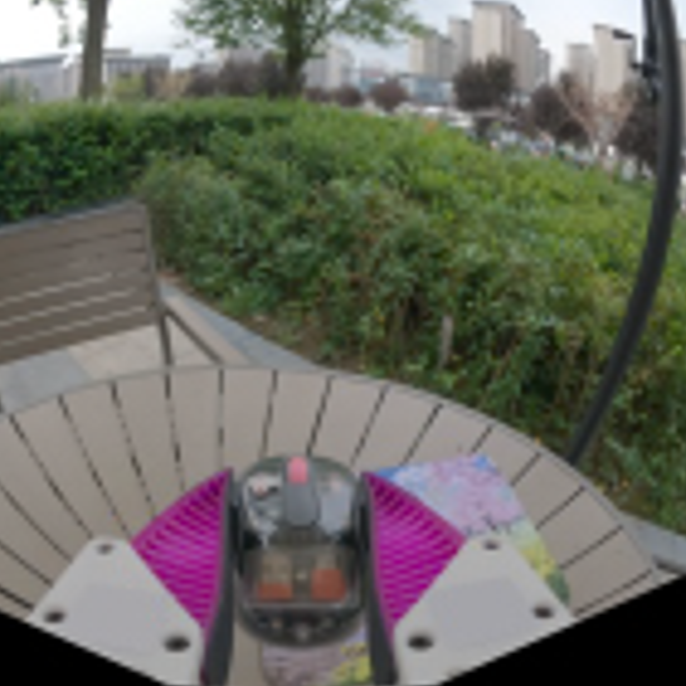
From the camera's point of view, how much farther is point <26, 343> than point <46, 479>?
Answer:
Relative to point <46, 479>, point <26, 343> is further back by 42.3 centimetres.
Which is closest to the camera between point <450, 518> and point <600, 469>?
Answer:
Checking point <450, 518> against point <600, 469>, the one with less depth is point <450, 518>.
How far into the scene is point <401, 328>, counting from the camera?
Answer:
Seen from the camera, point <401, 328> lies at a depth of 186.5 centimetres.
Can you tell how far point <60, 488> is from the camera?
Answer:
In this image, the depth of point <60, 488> is roughly 33.9 centimetres.
